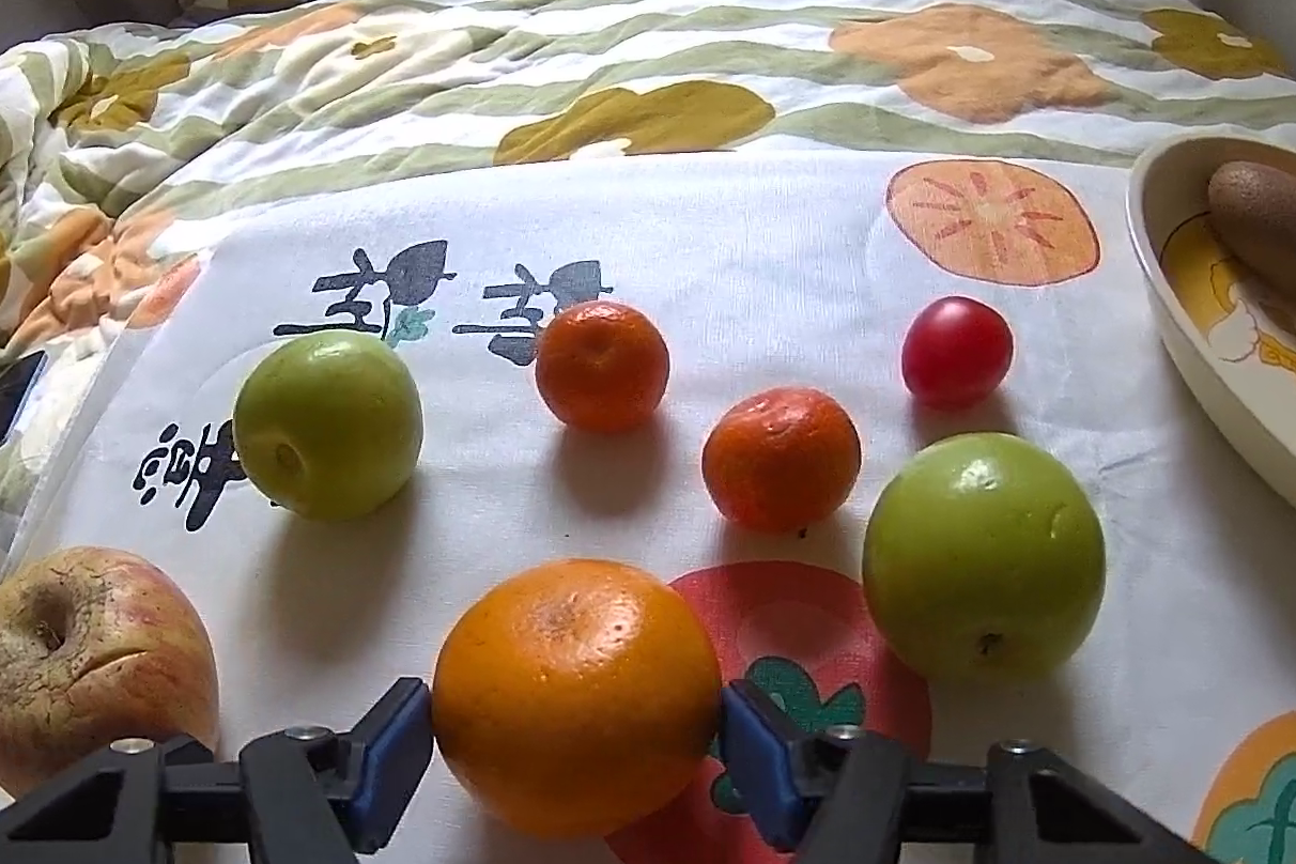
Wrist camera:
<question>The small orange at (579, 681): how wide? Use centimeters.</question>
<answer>roughly 4.8 cm</answer>
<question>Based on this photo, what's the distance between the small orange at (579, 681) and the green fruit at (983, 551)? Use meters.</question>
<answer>roughly 0.081 m</answer>
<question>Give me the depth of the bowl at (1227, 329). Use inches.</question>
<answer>roughly 7.6 in</answer>
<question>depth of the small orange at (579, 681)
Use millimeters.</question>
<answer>roughly 121 mm</answer>
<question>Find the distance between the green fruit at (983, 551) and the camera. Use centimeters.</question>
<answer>roughly 13.7 cm</answer>
